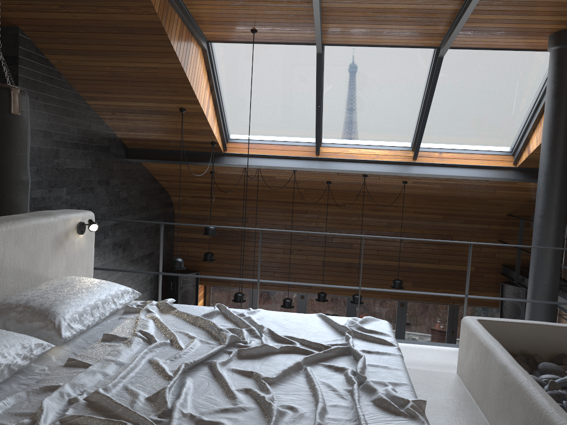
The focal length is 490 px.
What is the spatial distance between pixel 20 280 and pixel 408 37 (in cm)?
430

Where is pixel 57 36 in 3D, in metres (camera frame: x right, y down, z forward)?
(-2.10, -1.63, 4.57)

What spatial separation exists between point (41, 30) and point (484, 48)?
445cm

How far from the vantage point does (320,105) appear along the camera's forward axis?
20.2 feet

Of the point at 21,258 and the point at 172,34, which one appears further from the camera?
the point at 172,34

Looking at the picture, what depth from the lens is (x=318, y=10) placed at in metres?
4.38

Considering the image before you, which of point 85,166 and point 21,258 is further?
point 85,166

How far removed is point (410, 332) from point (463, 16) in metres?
6.57

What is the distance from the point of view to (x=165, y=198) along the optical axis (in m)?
8.66

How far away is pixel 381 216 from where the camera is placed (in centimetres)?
873

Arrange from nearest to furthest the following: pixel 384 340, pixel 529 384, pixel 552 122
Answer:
pixel 529 384 → pixel 384 340 → pixel 552 122

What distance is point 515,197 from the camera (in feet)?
24.7

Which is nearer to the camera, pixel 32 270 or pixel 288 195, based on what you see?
pixel 32 270

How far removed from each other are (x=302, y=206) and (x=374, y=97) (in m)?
3.06

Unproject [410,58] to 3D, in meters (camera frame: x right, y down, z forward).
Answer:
(1.45, -1.74, 5.59)

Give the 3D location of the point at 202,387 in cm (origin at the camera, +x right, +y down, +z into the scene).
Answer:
(-30, 65, 180)

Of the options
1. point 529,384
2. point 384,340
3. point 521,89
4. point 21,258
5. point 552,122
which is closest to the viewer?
point 529,384

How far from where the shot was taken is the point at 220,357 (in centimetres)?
210

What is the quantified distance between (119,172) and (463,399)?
5.41m

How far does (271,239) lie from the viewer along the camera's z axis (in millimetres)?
9099

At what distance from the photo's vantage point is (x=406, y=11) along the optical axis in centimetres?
454

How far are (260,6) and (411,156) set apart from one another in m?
3.04

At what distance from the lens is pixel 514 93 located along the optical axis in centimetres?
583
